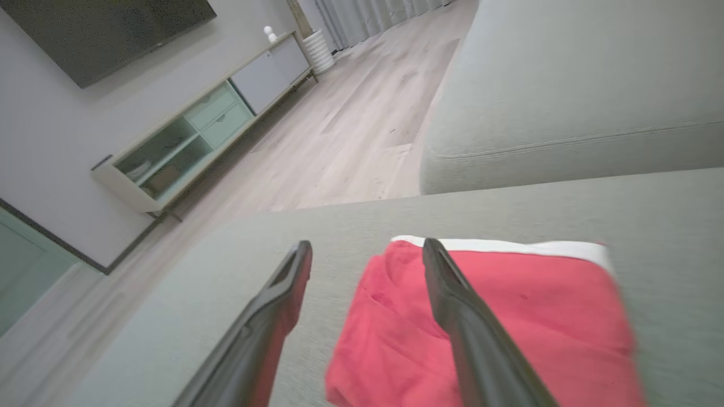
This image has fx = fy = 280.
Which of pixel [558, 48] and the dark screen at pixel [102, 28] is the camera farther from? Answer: The dark screen at pixel [102, 28]
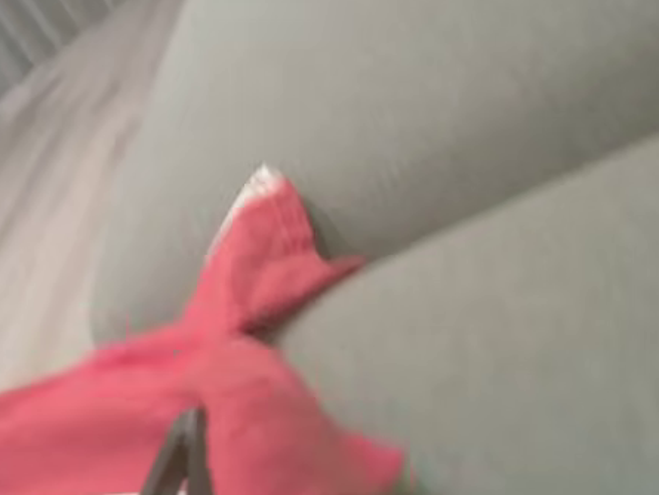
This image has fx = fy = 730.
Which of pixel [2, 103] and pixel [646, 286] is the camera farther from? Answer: Pixel [2, 103]
